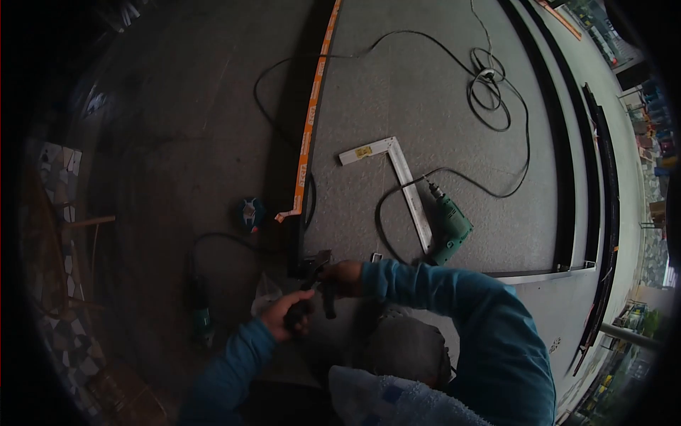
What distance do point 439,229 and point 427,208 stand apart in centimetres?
7.2

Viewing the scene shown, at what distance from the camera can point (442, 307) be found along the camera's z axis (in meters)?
0.319

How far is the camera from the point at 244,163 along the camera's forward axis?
1.887 ft

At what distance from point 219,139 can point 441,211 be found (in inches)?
28.13

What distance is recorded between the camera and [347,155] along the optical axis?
583 millimetres

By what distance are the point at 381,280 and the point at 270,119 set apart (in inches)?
21.44

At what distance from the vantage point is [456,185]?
0.617m

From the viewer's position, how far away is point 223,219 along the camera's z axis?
22.00 inches

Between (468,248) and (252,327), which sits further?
(468,248)

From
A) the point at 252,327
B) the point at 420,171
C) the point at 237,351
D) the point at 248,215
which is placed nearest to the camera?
the point at 237,351

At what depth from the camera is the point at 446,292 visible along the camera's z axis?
31.5cm

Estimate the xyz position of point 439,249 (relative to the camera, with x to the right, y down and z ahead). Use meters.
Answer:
(0.253, 0.091, 0.586)

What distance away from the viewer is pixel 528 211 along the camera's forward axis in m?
0.642

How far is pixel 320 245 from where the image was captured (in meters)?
0.588

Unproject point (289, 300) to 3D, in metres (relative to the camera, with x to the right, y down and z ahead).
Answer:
(-0.109, 0.144, 0.351)

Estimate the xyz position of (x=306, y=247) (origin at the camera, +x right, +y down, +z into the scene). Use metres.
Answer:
(-0.124, 0.082, 0.586)

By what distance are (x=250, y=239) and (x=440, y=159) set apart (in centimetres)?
60.6

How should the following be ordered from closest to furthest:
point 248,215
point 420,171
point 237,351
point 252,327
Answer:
point 237,351
point 252,327
point 248,215
point 420,171

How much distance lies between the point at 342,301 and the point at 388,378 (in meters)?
0.414

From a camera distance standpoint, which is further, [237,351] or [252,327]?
[252,327]

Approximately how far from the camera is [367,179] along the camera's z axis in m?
0.599

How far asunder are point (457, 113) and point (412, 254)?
498mm
